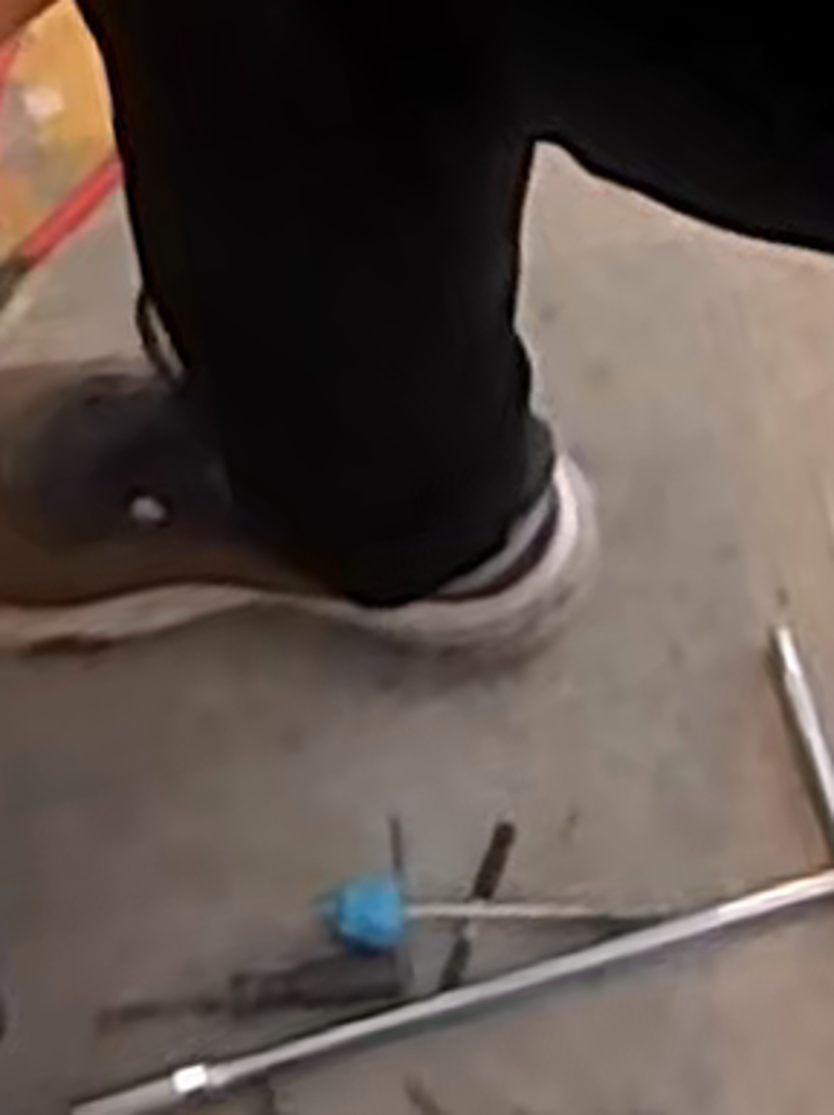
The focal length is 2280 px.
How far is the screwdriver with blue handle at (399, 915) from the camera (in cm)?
82.3
